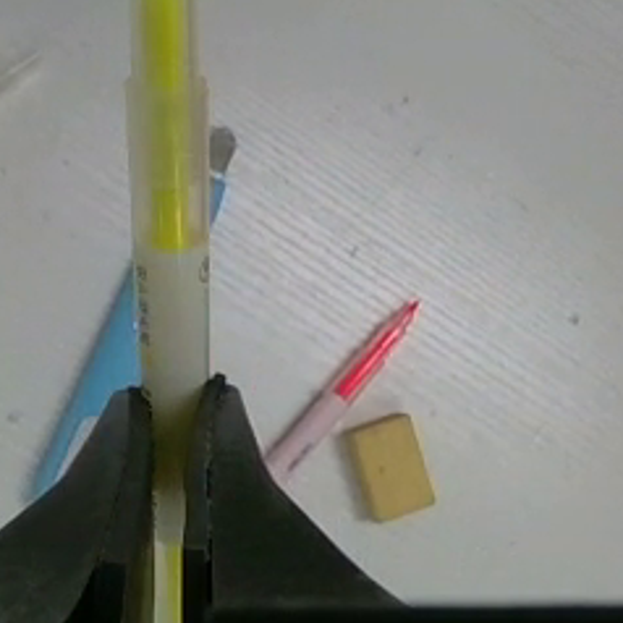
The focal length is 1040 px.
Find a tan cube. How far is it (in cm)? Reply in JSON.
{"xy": [386, 451], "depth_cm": 35.1}
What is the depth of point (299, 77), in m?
0.368
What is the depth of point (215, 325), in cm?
35.5
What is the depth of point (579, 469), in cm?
37.4
